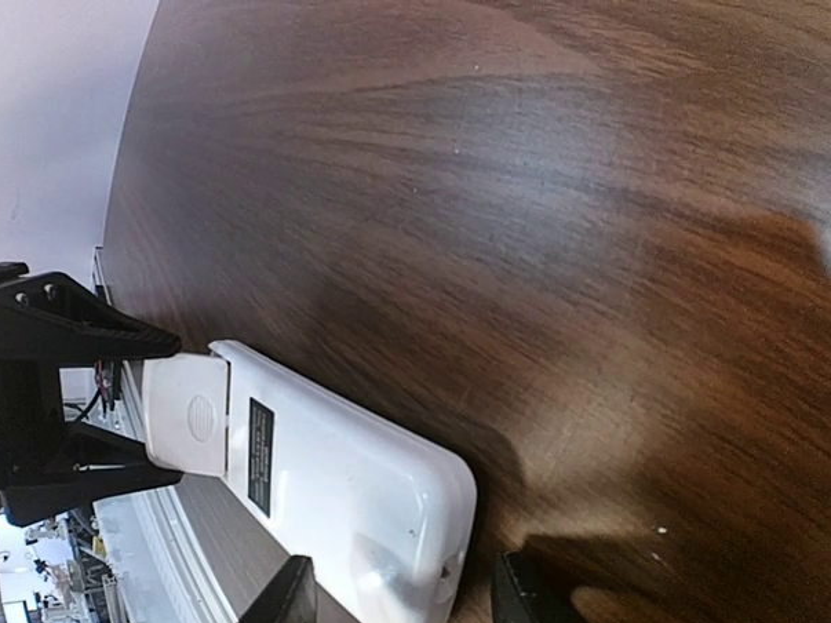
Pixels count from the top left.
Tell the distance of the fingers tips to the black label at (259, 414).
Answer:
7.1 centimetres
